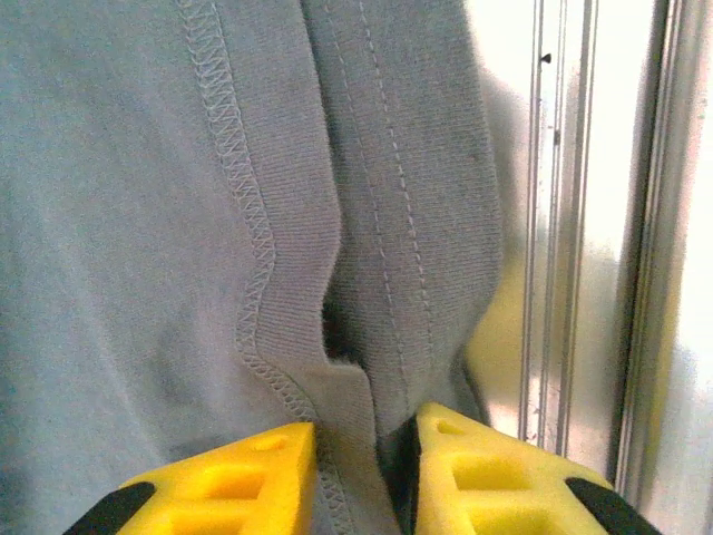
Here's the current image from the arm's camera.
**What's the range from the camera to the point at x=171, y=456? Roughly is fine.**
Roughly 0.12 m from the viewpoint.

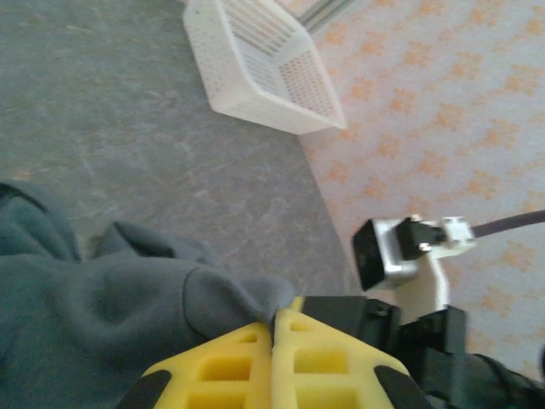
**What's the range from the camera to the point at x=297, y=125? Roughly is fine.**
Roughly 0.66 m from the viewpoint.

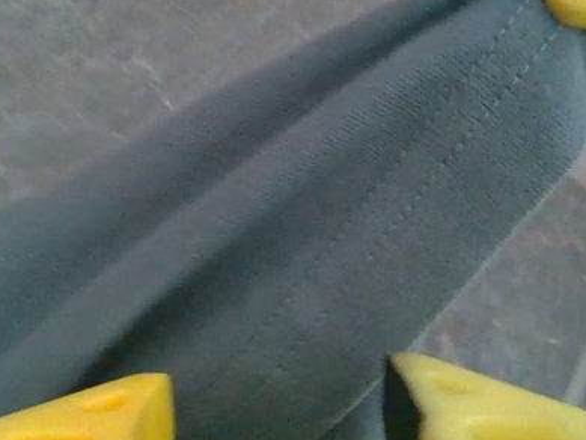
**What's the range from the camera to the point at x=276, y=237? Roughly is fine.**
Roughly 0.10 m from the viewpoint.

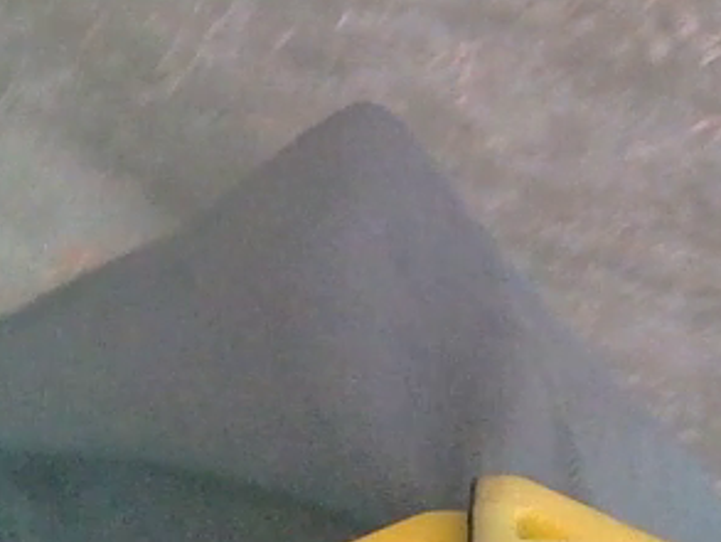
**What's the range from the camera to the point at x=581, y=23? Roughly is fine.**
Roughly 0.35 m from the viewpoint.

